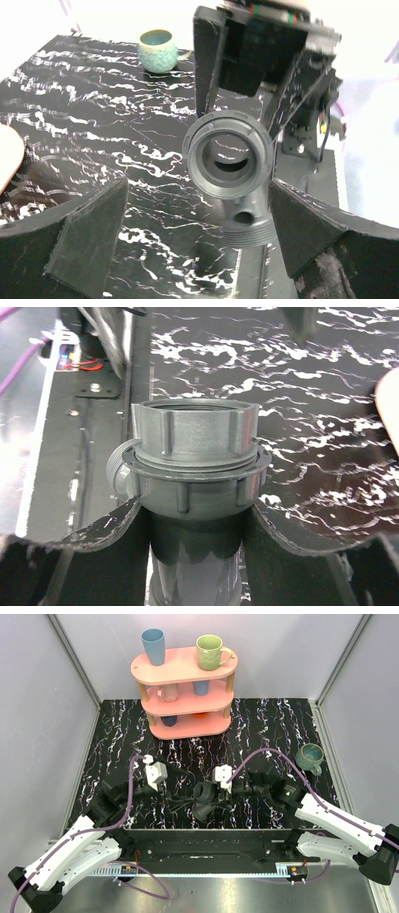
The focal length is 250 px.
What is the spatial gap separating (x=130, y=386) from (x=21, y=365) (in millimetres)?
180

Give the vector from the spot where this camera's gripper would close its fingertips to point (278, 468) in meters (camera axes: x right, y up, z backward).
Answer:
(0.127, 0.005, -0.253)

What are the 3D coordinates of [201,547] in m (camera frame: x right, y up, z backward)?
(0.000, -0.041, -0.112)

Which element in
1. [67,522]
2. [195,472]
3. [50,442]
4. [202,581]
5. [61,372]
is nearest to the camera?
[195,472]

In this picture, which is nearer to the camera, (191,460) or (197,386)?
(191,460)

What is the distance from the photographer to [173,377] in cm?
43.5

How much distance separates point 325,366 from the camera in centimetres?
48.9

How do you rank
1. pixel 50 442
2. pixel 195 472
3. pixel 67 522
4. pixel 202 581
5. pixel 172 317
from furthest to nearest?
pixel 172 317 > pixel 50 442 > pixel 67 522 > pixel 202 581 > pixel 195 472

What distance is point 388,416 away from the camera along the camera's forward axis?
1.452 feet

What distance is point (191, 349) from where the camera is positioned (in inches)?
18.13

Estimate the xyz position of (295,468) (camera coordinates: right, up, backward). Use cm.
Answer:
(15.6, -1.5, -40.6)

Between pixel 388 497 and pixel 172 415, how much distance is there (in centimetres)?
46.5

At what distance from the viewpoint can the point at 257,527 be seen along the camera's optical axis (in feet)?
0.34

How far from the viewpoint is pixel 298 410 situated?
445 mm

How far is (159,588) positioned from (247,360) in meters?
0.44

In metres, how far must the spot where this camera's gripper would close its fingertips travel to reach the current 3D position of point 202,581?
0.05

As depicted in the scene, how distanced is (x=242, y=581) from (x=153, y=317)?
493mm

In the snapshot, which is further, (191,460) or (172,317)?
(172,317)

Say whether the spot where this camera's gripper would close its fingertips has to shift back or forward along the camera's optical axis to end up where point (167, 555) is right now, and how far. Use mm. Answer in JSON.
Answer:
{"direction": "back", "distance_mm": 30}

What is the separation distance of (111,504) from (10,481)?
0.14 meters

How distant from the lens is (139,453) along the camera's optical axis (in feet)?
0.33

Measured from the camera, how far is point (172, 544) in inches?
4.47

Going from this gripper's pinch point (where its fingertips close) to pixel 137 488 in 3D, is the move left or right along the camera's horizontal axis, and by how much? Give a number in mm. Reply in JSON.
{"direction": "left", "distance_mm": 26}

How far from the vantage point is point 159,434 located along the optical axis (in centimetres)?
9.3

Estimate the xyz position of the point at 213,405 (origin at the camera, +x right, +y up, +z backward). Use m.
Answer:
(0.006, 0.029, -0.131)

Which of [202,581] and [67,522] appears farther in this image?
[67,522]

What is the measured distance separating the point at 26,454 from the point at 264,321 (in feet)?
1.66
